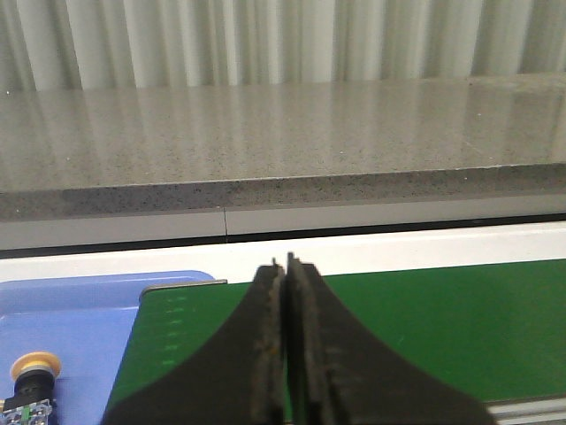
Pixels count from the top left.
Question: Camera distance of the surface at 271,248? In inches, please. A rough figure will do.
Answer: 22 inches

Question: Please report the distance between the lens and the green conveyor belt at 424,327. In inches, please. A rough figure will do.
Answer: 14 inches

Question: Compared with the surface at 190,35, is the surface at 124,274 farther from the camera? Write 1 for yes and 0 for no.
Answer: 0

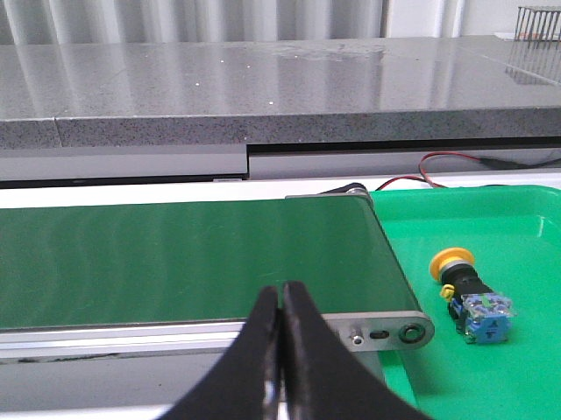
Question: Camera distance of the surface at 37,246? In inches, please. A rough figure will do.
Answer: 13 inches

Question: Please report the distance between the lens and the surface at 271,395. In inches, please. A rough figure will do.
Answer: 3 inches

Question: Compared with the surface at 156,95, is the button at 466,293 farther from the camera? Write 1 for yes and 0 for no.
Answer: 0

